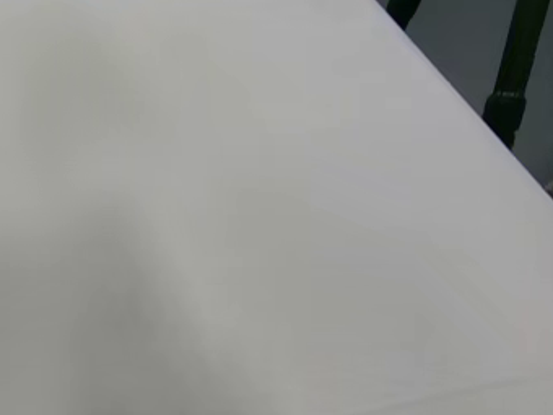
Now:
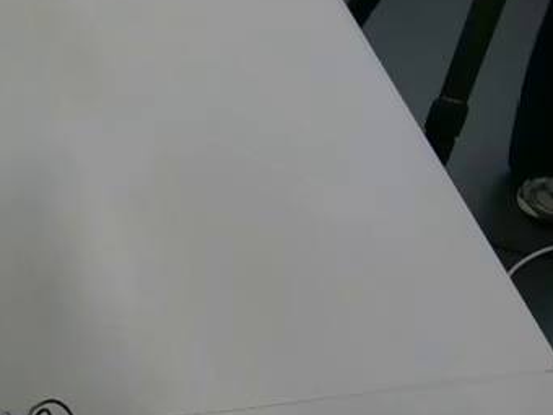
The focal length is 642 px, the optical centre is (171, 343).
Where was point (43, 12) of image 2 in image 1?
[89, 58]
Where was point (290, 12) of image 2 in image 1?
[332, 27]
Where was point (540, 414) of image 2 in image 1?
out of view
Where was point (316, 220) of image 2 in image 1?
[388, 223]
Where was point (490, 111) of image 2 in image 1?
[540, 108]
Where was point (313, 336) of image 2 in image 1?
[402, 338]
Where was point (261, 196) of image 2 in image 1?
[328, 205]
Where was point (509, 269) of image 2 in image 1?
out of view
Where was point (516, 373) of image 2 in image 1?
out of view
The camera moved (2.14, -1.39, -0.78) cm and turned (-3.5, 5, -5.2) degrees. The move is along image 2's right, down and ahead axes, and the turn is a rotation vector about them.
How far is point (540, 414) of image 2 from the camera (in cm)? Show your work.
Same point in image 1: out of view, so can't triangulate
Depth: about 45.8 cm
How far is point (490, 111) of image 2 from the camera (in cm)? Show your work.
Same point in image 1: (540, 108)
Lens distortion: small
With the camera's turn undone = (540, 108) rotated by (3.5, -5, 5.2) degrees = (497, 106)
Disparity in x = 497 - 490 = 7 px, too small to triangulate
Depth: about 197.2 cm
